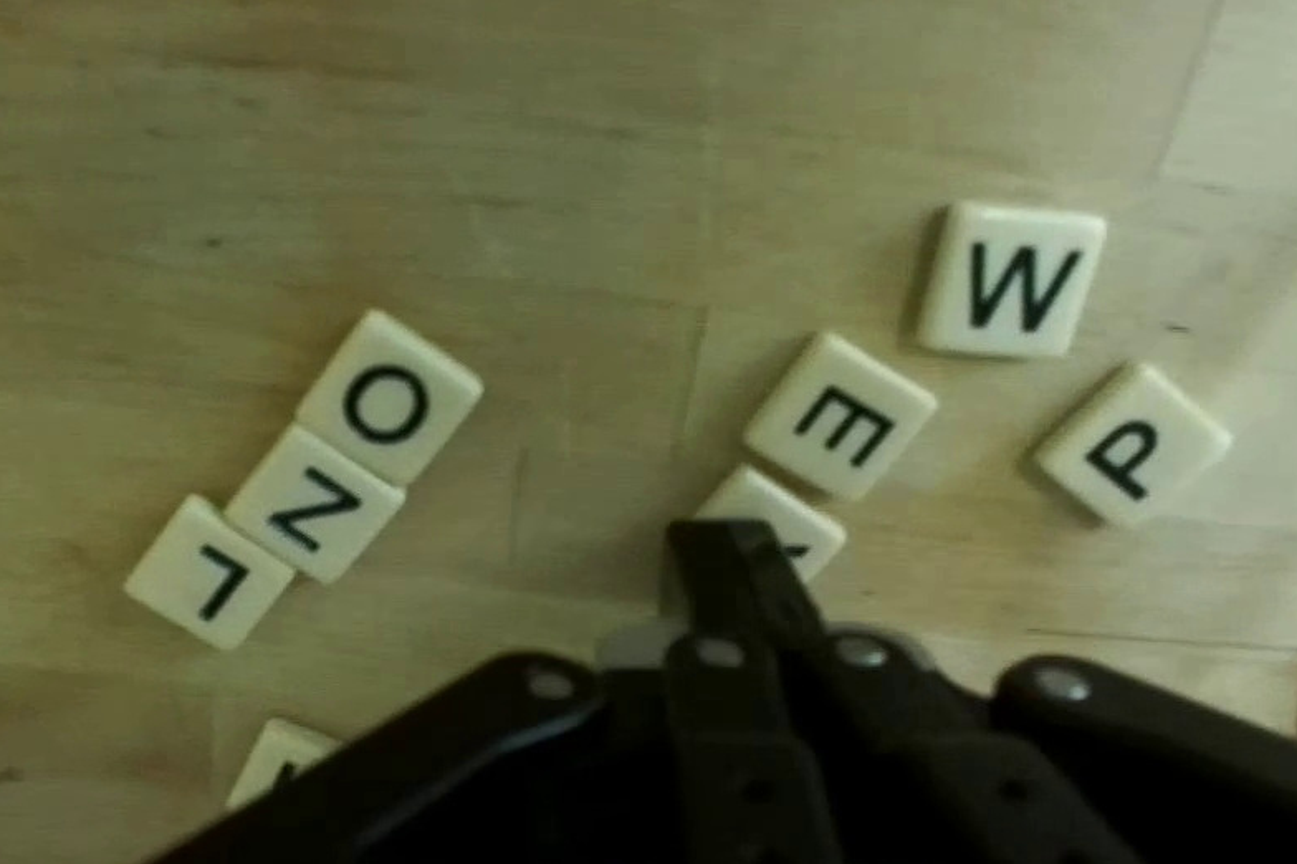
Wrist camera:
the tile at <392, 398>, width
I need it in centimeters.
2 cm

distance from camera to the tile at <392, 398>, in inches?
6 in

